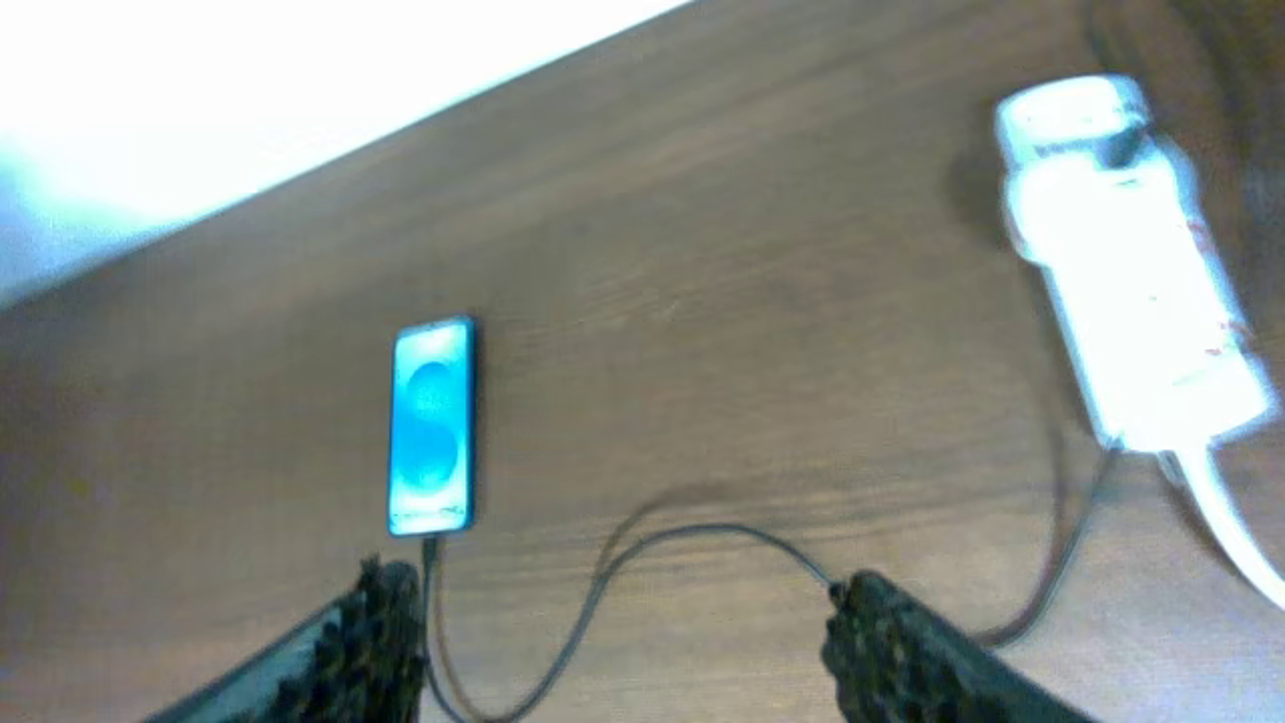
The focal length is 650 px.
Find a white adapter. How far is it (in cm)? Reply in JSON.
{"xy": [1109, 229], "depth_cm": 32.8}
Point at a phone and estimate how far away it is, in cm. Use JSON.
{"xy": [430, 434], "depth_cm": 49.1}
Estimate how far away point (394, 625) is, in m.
0.09
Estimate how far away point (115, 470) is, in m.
0.63
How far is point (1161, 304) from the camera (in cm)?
32.7
